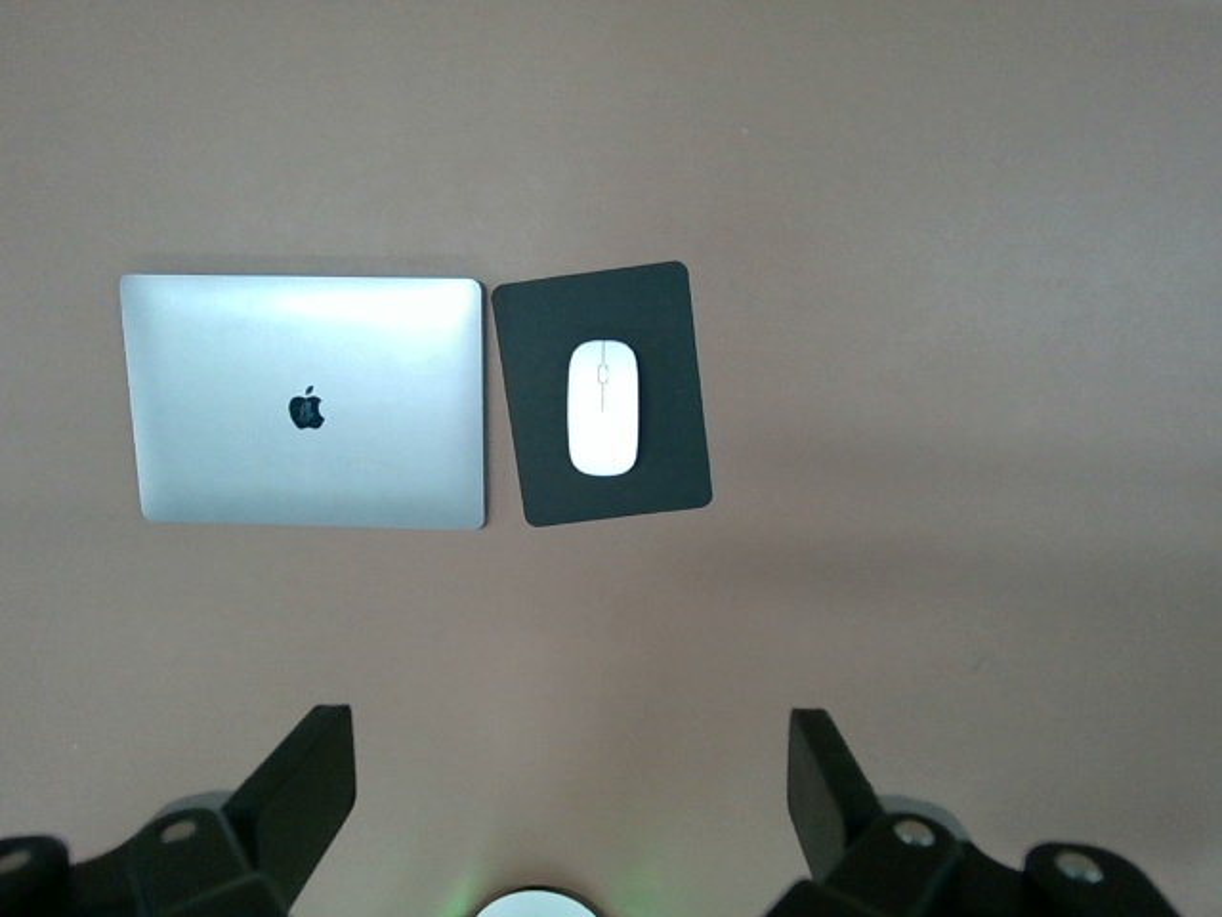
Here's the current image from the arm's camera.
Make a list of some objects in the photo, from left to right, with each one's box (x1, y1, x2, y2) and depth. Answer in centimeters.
1. silver laptop: [120, 275, 485, 529], 62.7 cm
2. black mouse pad: [493, 262, 712, 527], 62.2 cm
3. white computer mouse: [567, 340, 640, 478], 60.8 cm

